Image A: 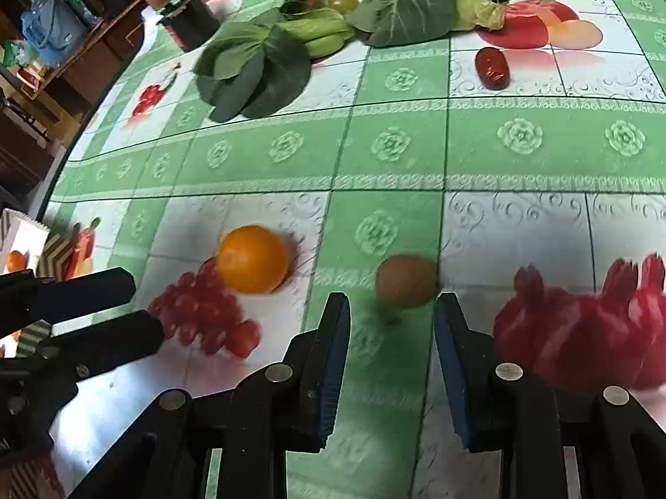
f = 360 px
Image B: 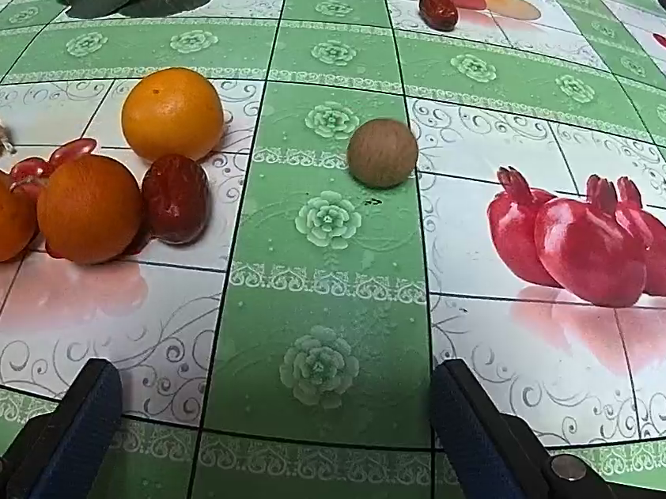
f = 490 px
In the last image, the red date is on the left.
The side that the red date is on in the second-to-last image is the right.
